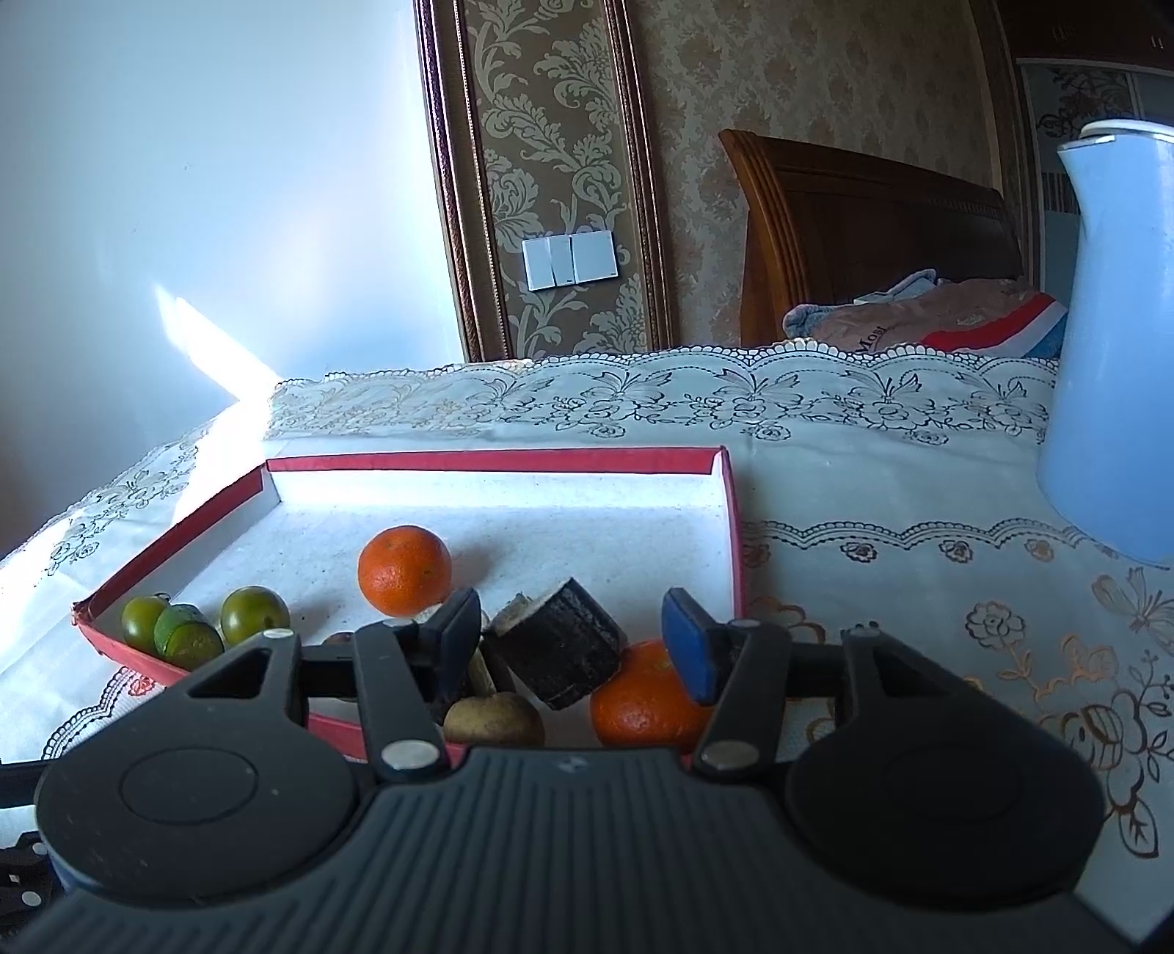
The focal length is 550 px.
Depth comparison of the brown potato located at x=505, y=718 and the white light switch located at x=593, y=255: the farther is the white light switch.
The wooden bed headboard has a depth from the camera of 108.2 centimeters.
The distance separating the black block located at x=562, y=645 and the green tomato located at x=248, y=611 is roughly 15.8 centimeters.
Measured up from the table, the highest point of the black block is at 6.3 centimeters.
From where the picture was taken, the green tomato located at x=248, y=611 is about 20.6 centimeters away.
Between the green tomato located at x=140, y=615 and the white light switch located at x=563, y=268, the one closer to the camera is the green tomato.
